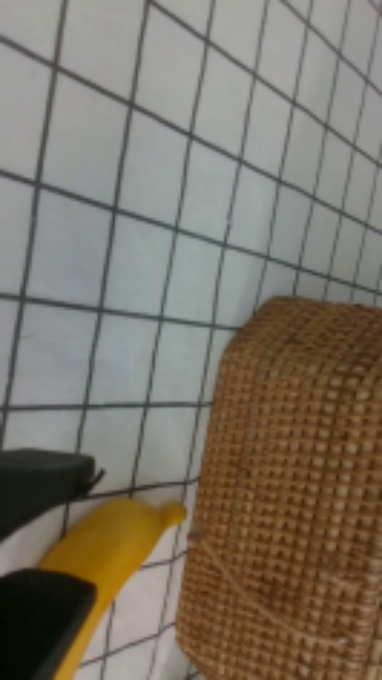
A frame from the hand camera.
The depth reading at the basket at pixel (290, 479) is 10.4 inches.
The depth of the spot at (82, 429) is 9.5 inches.
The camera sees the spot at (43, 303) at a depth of 8.5 inches.
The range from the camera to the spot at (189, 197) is 10.3 inches.
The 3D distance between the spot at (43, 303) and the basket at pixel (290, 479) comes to 6.0 inches.
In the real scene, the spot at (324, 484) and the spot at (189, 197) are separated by 6.4 inches, point to point.
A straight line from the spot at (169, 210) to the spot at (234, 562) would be 7.8 inches long.
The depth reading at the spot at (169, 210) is 10.0 inches.
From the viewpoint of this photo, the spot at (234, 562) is 11.2 inches away.
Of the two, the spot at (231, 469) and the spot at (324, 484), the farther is the spot at (231, 469).
